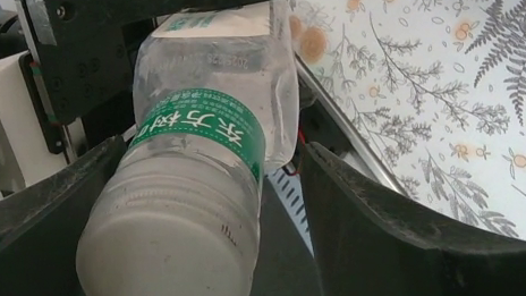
### Under the convention that brightness falls off with distance from the lens in a depth image, which object shows up more dimly, the white cap at (176, 256) or the bottle at (214, 64)?
The bottle.

### With +z pointing forward from the camera, does the bottle at (214, 64) have the lesser z coordinate compared with the white cap at (176, 256)?
No.

### The white cap at (176, 256) lands on which side, right or left, if the image is flipped top-to-bottom?
Left.

